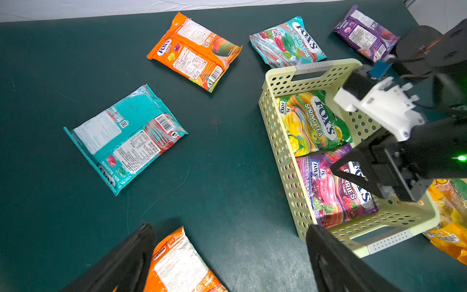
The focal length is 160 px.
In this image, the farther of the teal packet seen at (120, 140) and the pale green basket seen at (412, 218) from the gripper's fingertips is the pale green basket.
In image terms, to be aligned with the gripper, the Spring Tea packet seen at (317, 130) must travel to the left.
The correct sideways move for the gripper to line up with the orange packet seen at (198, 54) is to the left.
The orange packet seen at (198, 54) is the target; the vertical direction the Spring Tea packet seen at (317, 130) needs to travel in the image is up.
